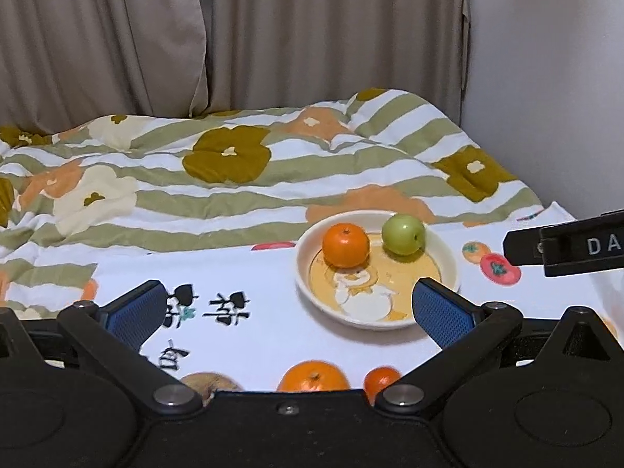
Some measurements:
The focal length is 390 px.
[INFO] width across the green apple: 6 cm.
[INFO] more distant: the flowered striped quilt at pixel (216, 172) or the green apple: The flowered striped quilt.
[INFO] the cream plate z-depth: 45 cm.
